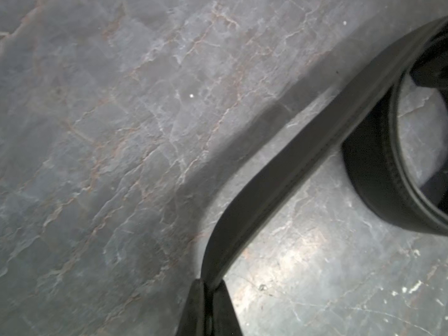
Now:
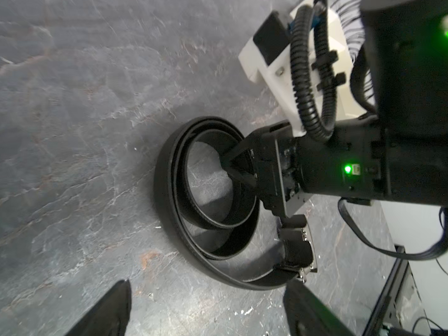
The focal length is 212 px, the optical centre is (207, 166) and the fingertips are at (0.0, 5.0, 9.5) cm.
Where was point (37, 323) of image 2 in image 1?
out of view
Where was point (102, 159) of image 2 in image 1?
[153, 124]
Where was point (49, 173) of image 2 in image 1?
[96, 164]
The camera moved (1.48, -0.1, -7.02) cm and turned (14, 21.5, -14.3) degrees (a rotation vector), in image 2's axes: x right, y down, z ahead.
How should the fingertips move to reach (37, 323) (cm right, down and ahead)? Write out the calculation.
Match in image 1: out of view, so can't triangulate
Estimated depth ≈ 13.6 cm
Right of the camera ≈ -11.0 cm
Down from the camera ≈ 9.5 cm
From the fingertips = (right, down, depth) − fingertips = (-11.0, 9.5, 13.6) − (0.0, 5.0, 9.5) = (-11.0, 4.5, 4.1) cm
Between the fingers? no
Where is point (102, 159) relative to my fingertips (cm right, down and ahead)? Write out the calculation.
Match in image 1: (153, 124)
Lens distortion: small
Without the rotation = (153, 124) rotated by (-14, -21.5, 14.3) degrees = (66, 149)
Disparity in x = 66 − 102 = -36 px
Pixels from centre = 66 − 207 = -141 px
Depth = (focal length × move right − pixels from centre × move ahead) ÷ disparity = (212 × 1.48 − (-141) × (-7.02)) ÷ (-36) = (313.76 − 989.82) ÷ (-36) = -676.06 ÷ (-36) = 18.8 cm
Right of the camera = (x − centre x) × depth ÷ focal length = (102 − 207) × 18.8 ÷ 212 = -9.3 cm
Down from the camera = (y − centre y) × depth ÷ focal length = (159 − 166) × 18.8 ÷ 212 = -0.6 cm
From the fingertips = (right, down, depth) − fingertips = (-9.3, -0.6, 18.8) − (0.0, 5.0, 9.5) = (-9.3, -5.6, 9.3) cm
Between the fingers? no
